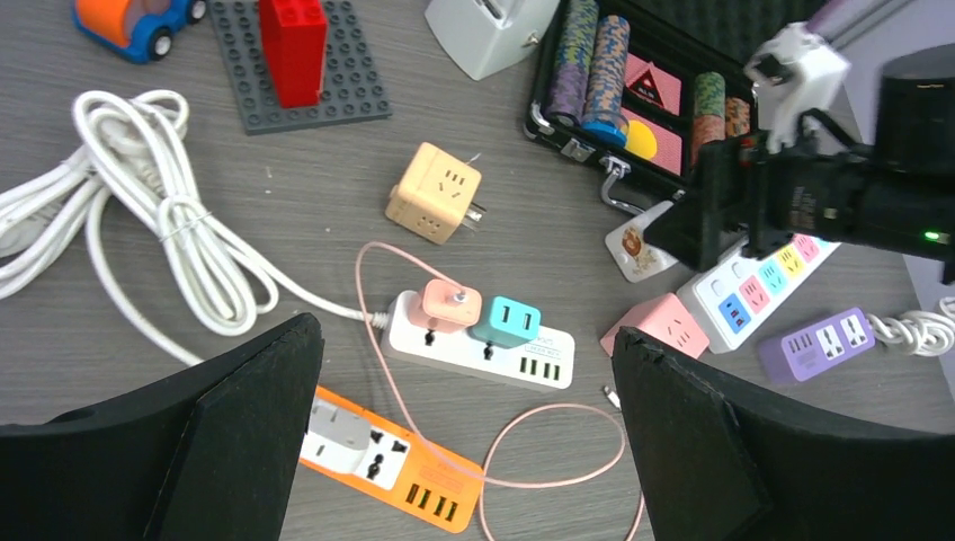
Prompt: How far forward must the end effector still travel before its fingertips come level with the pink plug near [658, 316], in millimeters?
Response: 163

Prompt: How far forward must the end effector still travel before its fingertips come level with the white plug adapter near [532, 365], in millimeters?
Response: 117

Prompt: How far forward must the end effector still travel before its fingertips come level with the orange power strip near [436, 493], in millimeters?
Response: 19

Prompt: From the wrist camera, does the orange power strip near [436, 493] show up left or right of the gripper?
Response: left

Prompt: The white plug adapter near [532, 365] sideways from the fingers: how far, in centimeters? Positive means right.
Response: 4.9

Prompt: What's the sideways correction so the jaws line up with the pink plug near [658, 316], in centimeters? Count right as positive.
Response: 16.3

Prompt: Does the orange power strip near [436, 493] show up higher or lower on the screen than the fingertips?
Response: lower

